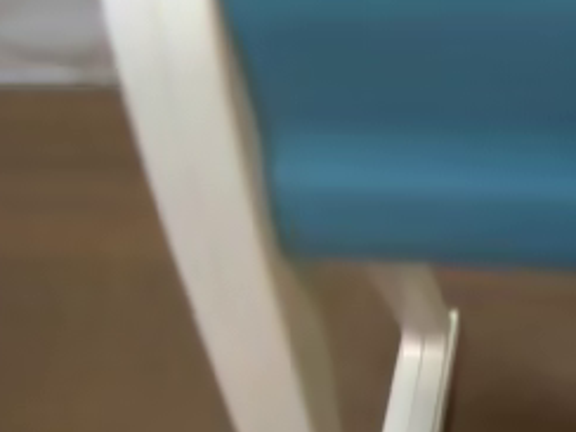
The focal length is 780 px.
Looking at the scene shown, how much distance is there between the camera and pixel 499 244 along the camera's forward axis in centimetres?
14.4

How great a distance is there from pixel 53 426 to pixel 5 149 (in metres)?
0.229

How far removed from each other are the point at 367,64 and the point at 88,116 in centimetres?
46.6

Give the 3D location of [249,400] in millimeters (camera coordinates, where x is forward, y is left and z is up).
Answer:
(190, 8, -44)

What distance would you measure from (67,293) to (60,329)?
2.4 cm

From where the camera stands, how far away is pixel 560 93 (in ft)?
0.410

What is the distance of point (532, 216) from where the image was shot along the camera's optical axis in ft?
0.452

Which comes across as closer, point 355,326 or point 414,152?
point 414,152

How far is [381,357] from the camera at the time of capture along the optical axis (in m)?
0.386

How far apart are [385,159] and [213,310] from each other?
5.4 cm

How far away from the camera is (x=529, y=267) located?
0.146 metres

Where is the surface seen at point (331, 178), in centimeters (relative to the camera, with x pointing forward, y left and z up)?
(15.0, -0.9, 0.7)

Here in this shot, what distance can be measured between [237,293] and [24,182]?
0.411m

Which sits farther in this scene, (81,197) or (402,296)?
(81,197)

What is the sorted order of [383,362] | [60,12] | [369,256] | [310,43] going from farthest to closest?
[60,12] > [383,362] > [369,256] > [310,43]

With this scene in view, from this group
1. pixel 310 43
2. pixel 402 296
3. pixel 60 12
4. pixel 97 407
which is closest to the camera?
pixel 310 43

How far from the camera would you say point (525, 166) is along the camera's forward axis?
0.442 ft

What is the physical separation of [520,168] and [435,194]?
0.017 m

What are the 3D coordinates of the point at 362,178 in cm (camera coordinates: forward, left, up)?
(14.8, -1.5, 0.7)

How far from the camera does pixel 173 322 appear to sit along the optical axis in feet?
1.431

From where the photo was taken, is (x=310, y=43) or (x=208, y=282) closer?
(x=310, y=43)

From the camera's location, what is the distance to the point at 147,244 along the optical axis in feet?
1.571

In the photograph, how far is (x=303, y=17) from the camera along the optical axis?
131 mm
